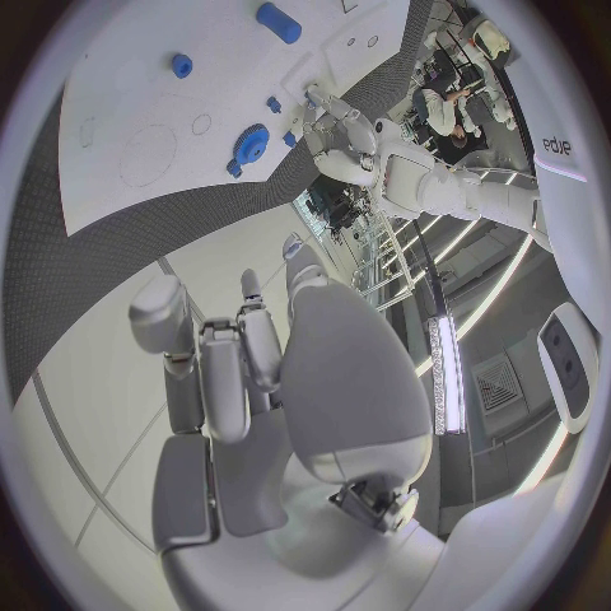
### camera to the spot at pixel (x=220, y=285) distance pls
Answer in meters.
1.060

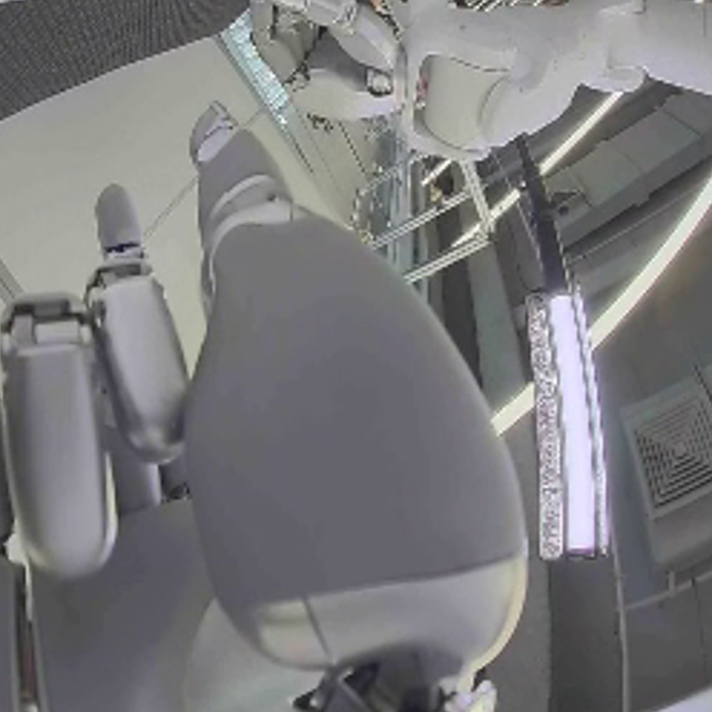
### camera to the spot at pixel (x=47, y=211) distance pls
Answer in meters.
0.791

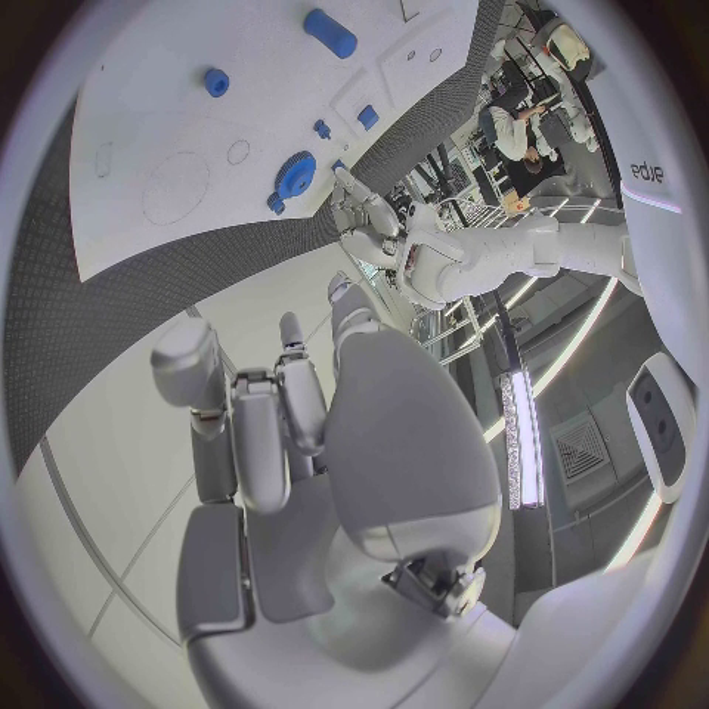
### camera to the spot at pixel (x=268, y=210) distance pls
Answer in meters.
0.261

